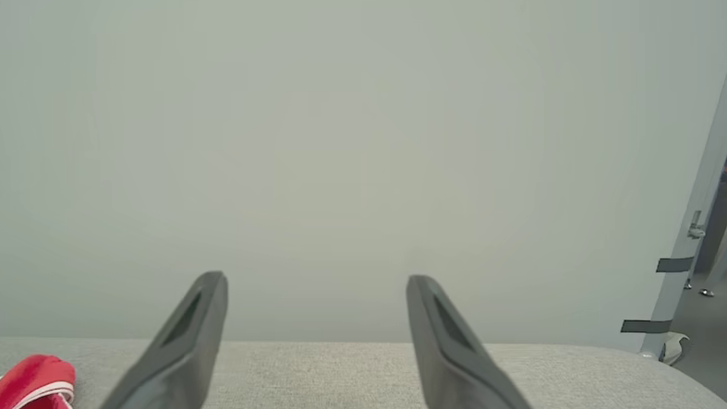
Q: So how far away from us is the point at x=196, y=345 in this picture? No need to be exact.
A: 81mm.
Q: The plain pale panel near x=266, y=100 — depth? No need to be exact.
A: 552mm.
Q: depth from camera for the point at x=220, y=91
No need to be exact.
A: 548mm.
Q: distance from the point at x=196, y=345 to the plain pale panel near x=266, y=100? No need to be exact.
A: 503mm.
